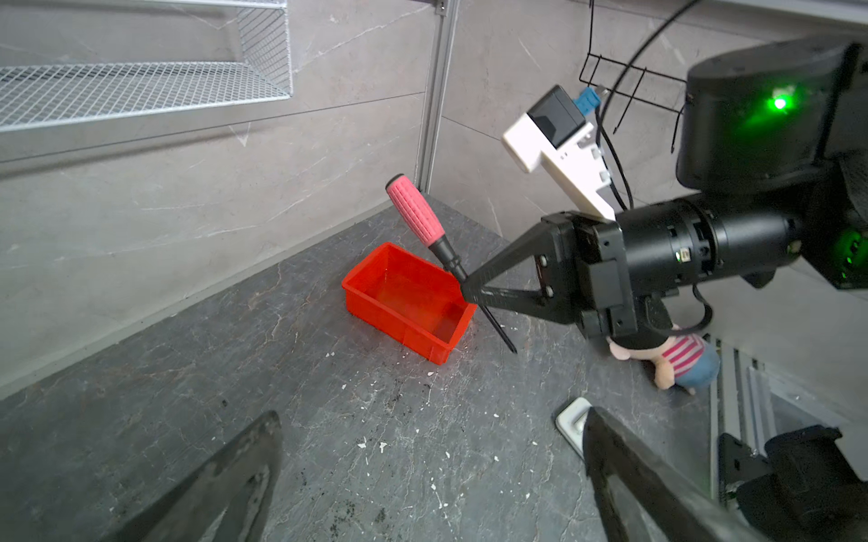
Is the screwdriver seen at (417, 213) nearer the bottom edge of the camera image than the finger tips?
no
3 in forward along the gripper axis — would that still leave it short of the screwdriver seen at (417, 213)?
yes
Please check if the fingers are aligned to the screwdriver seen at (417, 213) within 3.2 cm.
yes
